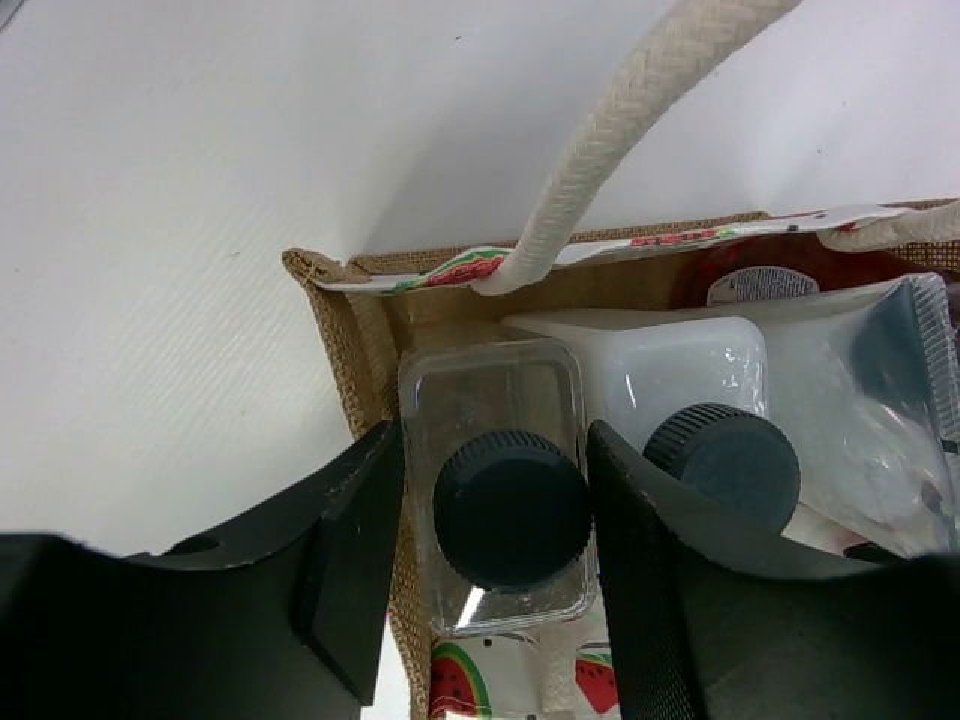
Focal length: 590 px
State the lateral offset of the silvery-grey pouch @ (870, 377) with respect to the gripper tips. Give it in m.
right: 0.085 m

Left or right of the gripper: the white bottle @ (719, 461)?
right

